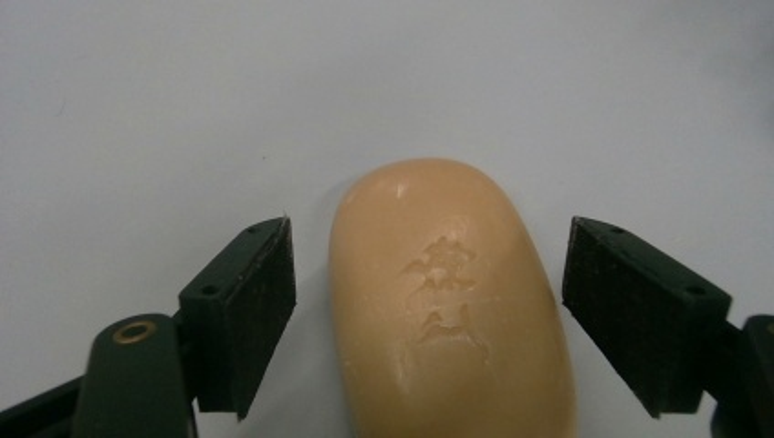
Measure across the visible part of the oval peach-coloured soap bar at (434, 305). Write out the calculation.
Physical span: about 5.6 cm
Endpoints: (334, 318), (549, 291)
Span in the image = sqrt((549 - 334)^2 + (318 - 291)^2) = 217 px
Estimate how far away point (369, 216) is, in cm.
11.1
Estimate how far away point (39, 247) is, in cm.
12.7
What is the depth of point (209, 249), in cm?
12.8
